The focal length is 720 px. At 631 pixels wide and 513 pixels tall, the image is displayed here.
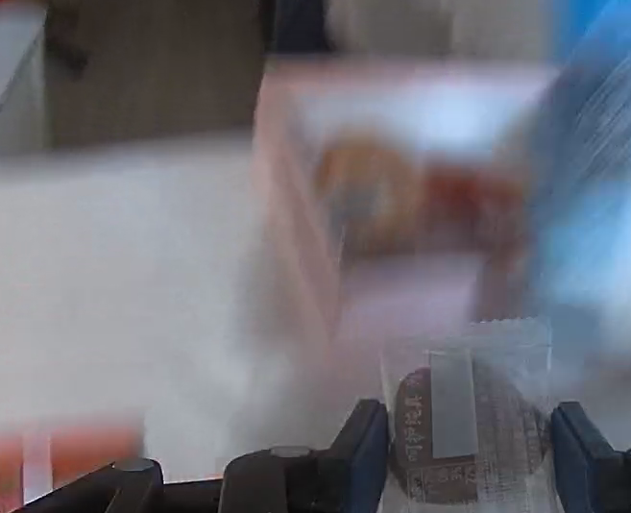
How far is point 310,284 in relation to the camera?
0.288 m

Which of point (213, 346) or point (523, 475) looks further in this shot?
point (213, 346)

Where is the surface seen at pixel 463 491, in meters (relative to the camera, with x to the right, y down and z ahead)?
(0.026, 0.043, 0.124)

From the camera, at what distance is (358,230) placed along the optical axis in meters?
0.321

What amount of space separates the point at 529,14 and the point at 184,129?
90.2 cm

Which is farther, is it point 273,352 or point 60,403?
point 273,352

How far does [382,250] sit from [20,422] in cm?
17.2

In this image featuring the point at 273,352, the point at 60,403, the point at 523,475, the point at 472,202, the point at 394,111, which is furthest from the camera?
the point at 394,111

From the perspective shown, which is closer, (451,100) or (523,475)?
(523,475)

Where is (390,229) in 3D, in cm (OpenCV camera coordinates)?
(3.4, -1.2, 32.4)

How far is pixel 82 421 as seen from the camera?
273 millimetres

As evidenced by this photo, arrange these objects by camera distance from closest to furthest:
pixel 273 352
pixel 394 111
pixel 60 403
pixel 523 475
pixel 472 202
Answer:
1. pixel 523 475
2. pixel 60 403
3. pixel 273 352
4. pixel 472 202
5. pixel 394 111

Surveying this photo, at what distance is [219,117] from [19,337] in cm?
149.8

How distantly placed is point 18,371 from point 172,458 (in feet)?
0.276

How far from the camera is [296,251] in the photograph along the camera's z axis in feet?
1.027

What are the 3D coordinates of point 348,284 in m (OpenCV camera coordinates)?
(0.011, 0.010, 0.245)

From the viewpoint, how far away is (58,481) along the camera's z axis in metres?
0.245

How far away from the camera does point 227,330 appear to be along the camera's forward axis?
12.67 inches

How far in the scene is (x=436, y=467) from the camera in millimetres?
127

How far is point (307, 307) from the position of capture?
0.965 ft

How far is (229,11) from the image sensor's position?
7.986 feet

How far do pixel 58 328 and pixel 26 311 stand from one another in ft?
0.069

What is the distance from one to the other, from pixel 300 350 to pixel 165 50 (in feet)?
6.438
